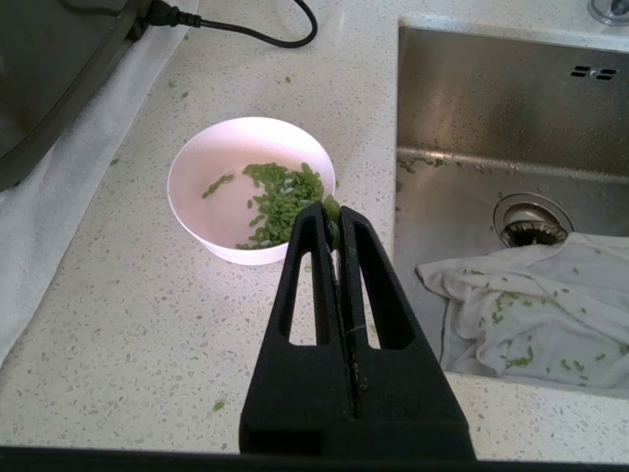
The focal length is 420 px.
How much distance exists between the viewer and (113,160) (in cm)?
35.0

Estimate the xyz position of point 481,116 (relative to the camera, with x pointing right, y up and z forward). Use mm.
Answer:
(224, 161, 579)

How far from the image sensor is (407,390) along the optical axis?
0.072 metres

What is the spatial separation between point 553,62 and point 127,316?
0.542 meters

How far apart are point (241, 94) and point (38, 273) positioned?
0.233 metres

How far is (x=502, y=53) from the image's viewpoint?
51.3cm

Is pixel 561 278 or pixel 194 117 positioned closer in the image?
pixel 194 117

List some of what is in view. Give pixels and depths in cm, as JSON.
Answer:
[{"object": "bowl", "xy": [218, 183], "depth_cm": 33.3}]

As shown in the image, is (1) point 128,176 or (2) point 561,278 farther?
(2) point 561,278

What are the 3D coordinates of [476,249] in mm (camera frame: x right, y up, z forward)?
(212, -18, 565)

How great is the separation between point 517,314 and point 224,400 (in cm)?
36.4

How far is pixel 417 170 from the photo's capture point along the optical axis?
2.055ft

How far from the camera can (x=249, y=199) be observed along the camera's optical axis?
12.83 inches

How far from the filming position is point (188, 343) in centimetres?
27.7

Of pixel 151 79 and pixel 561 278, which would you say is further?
pixel 561 278

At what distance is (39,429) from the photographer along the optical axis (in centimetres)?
24.5

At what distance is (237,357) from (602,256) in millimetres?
506

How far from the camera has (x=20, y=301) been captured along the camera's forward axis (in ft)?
0.926
